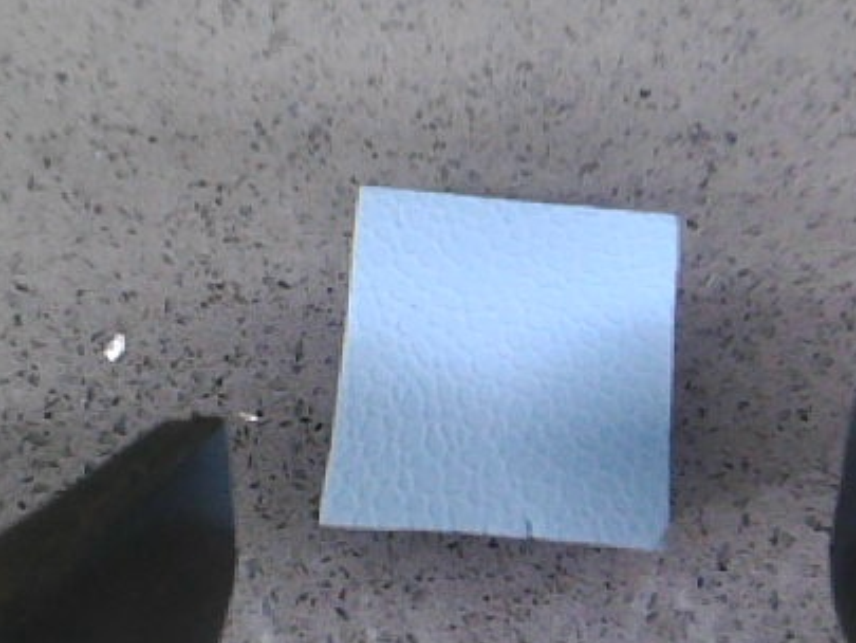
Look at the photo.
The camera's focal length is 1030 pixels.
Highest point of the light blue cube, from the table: 6.1 centimetres.
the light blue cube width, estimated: 5.8 centimetres.
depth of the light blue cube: 18.3 centimetres.
